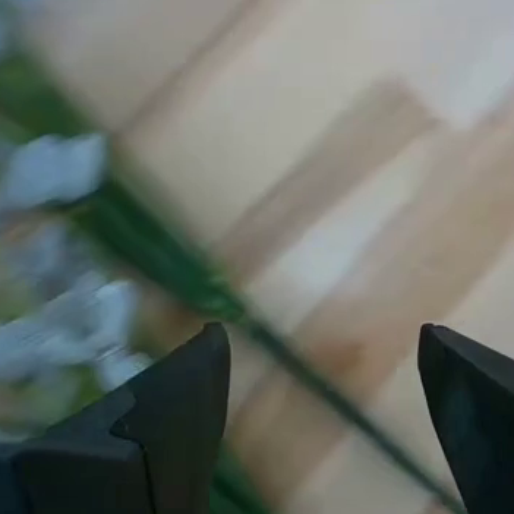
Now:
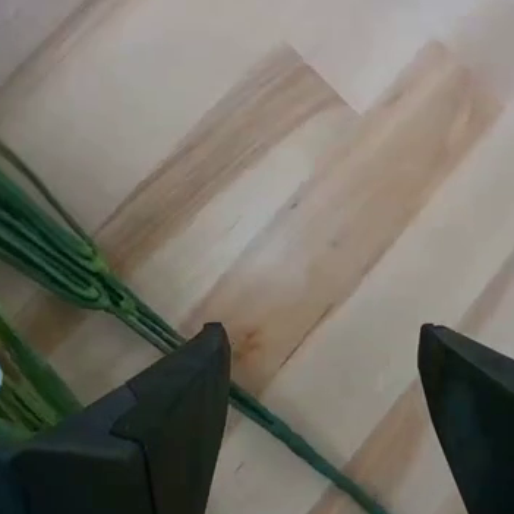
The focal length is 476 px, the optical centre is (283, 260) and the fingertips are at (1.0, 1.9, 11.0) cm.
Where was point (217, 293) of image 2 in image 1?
[322, 309]
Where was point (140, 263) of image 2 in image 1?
[252, 280]
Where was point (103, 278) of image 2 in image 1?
[223, 293]
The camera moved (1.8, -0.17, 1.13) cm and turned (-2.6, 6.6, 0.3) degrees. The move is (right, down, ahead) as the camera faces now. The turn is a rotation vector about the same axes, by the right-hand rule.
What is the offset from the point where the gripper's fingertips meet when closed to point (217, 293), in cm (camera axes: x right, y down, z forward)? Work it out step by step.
Match in image 1: (322, 309)
Lens distortion: small
Corrected for the turn = (322, 309) rotated by (2.6, -6.6, -0.3) degrees = (267, 287)
Disparity in x = 267 - 217 = 50 px
Pixels from centre = 267 - 283 = -16 px
Depth = (focal length * move right - pixels from centre * move ahead) / disparity = (476 * 1.8 - (-16) * 1.13) / 50 = (856.8 - (-18.08)) / 50 = 874.88 / 50 = 17.5 cm
Right of the camera = (x - centre x) * depth / focal length = (217 - 283) * 17.5 / 476 = -2.4 cm
Down from the camera = (y - centre y) * depth / focal length = (293 - 260) * 17.5 / 476 = 1.2 cm
Offset = (right, down, depth) - fingertips = (-2.4, 1.2, 17.5) - (1.0, 1.9, 11.0) = (-3.4, -0.7, 6.5) cm
Between the fingers? no
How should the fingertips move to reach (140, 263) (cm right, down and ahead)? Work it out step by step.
Match in image 1: (252, 280)
Lens distortion: small
Corrected for the turn = (252, 280) rotated by (2.6, -6.6, -0.3) degrees = (196, 259)
Disparity in x = 196 - 140 = 56 px
Pixels from centre = 196 - 283 = -87 px
Depth = (focal length * move right - pixels from centre * move ahead) / disparity = (476 * 1.8 - (-87) * 1.13) / 56 = (856.8 - (-98.31)) / 56 = 955.11 / 56 = 17.1 cm
Right of the camera = (x - centre x) * depth / focal length = (140 - 283) * 17.1 / 476 = -5.1 cm
Down from the camera = (y - centre y) * depth / focal length = (263 - 260) * 17.1 / 476 = 0.1 cm
Offset = (right, down, depth) - fingertips = (-5.1, 0.1, 17.1) - (1.0, 1.9, 11.0) = (-6.1, -1.8, 6.1) cm
Between the fingers? no
